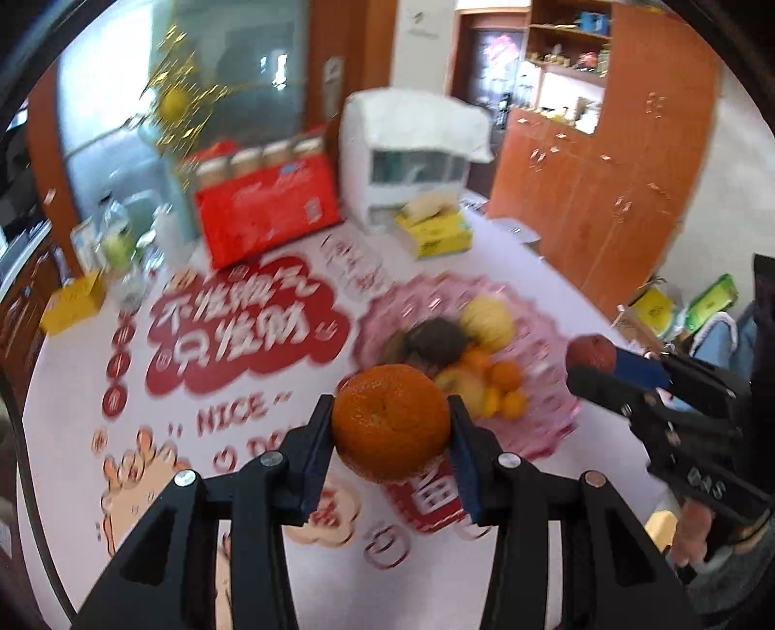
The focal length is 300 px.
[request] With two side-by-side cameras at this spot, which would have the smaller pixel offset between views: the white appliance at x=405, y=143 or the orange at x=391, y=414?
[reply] The white appliance
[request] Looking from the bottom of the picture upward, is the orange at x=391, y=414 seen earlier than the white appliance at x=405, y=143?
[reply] Yes
